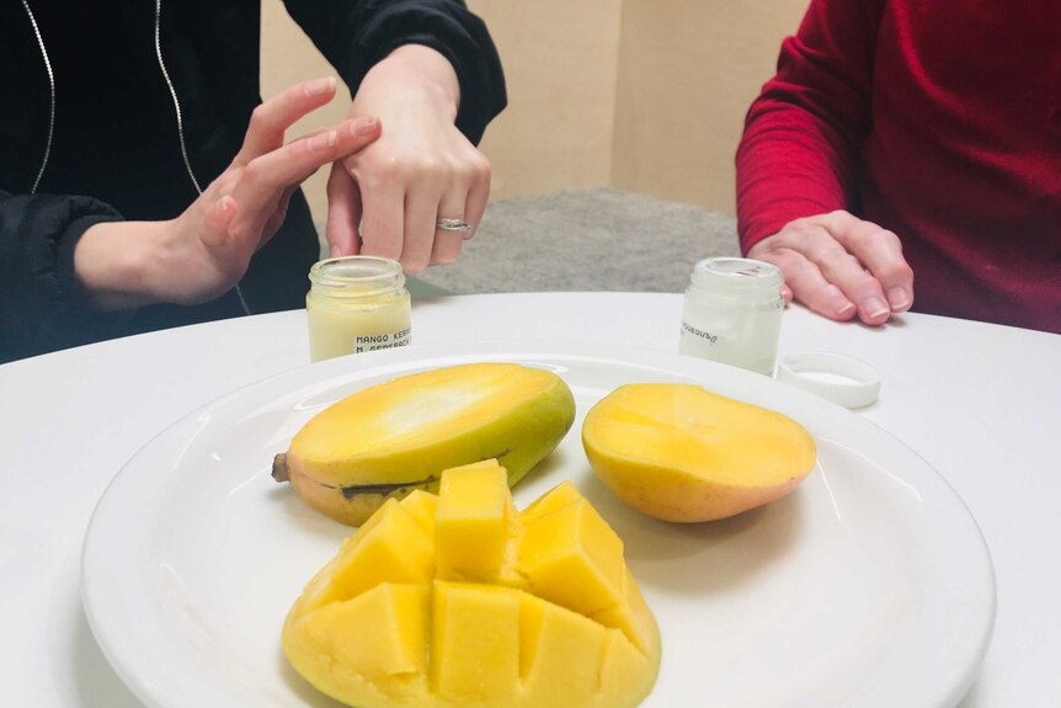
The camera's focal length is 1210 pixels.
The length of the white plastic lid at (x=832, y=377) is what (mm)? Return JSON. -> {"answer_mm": 46}
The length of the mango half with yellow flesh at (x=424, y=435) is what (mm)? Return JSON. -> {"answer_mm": 109}
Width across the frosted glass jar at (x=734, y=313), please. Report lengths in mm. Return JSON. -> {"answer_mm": 45}
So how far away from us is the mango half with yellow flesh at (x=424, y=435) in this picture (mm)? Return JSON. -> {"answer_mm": 419}
